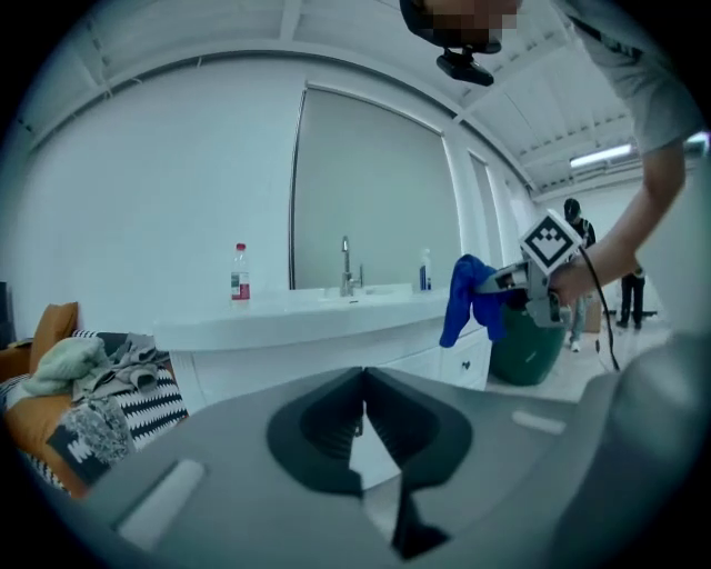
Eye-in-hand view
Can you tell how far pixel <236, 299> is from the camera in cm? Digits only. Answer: 48.2
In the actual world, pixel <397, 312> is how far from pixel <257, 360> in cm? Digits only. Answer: 28.0
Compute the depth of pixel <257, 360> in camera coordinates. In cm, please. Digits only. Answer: 25.8
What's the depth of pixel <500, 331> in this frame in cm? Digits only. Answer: 24.2
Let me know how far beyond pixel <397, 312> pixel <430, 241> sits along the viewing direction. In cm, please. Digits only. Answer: 95.3
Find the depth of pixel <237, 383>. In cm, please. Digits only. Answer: 24.0
